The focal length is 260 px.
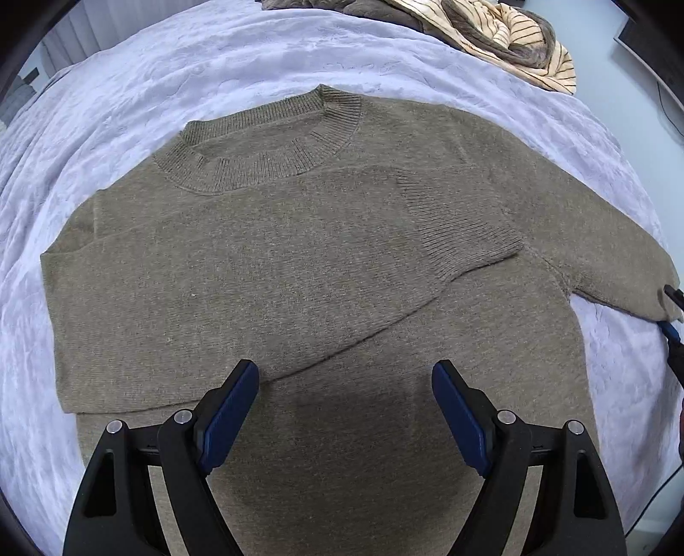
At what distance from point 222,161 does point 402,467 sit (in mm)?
235

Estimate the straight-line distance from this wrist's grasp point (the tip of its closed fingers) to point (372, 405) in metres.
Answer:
0.03

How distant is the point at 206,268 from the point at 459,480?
0.20 metres

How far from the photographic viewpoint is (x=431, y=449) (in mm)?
121

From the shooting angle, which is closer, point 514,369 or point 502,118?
point 514,369

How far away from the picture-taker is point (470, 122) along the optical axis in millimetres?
195

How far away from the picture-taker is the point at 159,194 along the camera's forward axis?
16.2 centimetres

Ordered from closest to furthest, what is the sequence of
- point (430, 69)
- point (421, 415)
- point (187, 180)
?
1. point (421, 415)
2. point (187, 180)
3. point (430, 69)

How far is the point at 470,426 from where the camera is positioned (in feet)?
0.23

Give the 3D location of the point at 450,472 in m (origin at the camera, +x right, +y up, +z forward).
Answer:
(0.063, -0.105, 0.116)

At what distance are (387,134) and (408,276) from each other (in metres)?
0.12

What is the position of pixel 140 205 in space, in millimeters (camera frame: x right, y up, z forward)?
(-160, 66, 159)

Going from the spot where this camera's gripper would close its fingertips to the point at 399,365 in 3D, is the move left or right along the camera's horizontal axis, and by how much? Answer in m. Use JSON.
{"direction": "right", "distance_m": 0.032}

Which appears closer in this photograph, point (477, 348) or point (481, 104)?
point (477, 348)

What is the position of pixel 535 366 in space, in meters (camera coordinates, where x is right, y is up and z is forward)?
(0.129, -0.052, 0.137)

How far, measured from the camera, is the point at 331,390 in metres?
0.13

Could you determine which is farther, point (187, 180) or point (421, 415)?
point (187, 180)

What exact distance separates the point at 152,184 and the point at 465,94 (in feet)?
1.03

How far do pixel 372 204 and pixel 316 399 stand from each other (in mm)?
120

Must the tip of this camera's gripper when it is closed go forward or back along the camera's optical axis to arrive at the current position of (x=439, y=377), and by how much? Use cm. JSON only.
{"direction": "back", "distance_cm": 2.3}

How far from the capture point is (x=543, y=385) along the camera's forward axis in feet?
0.43

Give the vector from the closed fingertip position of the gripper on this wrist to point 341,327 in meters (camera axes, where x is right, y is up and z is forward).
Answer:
(0.000, 0.015, 0.008)

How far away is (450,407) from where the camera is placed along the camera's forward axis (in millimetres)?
91

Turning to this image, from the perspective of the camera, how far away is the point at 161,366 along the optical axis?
124mm

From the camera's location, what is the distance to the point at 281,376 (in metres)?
0.13

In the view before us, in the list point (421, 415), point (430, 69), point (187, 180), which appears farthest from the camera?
point (430, 69)

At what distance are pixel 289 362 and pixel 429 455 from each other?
0.09 m
